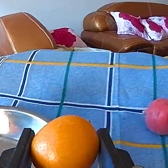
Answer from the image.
quick q: point column 13, row 102 under 560 mm from the cam? Return a boolean.

true

The blue plaid cloth seen at column 92, row 81 and the orange seen at column 64, row 147: which is further from the camera? Tell me briefly.

The blue plaid cloth sits farther back.

Which is closest to the camera between point column 2, row 7 and point column 90, row 79? Tell me briefly.

Point column 90, row 79, it seems.

Could you estimate how far point column 11, row 100 is from the camera, in millimetres? Tell me briefly.

310 mm, roughly.

What distance is point column 65, row 108 from the camera at, in millimetres? Tell me briefly.

About 303 mm.

What depth does the camera see point column 85, row 114 at, in millimetres? Tell me briefly.

Its depth is about 292 mm.

From this vantage point, how far off is point column 114, row 47, in millimetres? Tell me briefly.

Close to 2050 mm.

